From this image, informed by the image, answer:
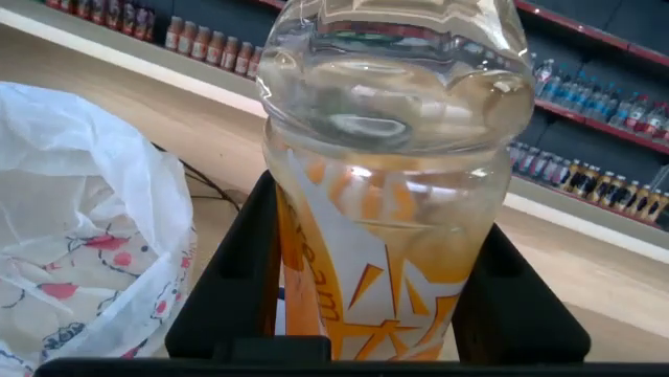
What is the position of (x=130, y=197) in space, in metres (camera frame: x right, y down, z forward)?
(-0.229, 0.009, 0.384)

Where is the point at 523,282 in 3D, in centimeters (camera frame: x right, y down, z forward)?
(4.2, 2.1, 7.7)

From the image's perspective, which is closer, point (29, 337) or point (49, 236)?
point (29, 337)

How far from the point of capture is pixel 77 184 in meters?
0.42

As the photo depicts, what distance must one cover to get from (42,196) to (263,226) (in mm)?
434

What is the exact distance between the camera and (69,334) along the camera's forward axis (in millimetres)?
279

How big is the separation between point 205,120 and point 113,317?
1.189 feet

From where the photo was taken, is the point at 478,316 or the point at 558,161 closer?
the point at 478,316

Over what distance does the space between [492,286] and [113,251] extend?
0.41 metres

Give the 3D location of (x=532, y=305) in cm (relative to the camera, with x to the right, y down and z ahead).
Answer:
(4.1, 2.4, 7.2)

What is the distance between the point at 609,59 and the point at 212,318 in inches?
78.18

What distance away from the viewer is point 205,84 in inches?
17.43

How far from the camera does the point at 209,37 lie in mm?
1635

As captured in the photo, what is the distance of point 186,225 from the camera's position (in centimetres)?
35.9

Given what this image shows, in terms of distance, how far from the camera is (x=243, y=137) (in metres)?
0.58

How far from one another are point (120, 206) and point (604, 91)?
1.92 metres

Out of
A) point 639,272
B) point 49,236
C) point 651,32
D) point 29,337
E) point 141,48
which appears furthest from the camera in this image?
point 651,32

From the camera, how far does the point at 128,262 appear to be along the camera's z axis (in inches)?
14.47

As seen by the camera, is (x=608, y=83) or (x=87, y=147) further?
(x=608, y=83)

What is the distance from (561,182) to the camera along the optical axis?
170.9cm

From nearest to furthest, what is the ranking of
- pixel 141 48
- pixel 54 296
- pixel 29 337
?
pixel 29 337 < pixel 54 296 < pixel 141 48

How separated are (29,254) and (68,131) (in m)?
0.13

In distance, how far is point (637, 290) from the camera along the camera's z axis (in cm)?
58.8
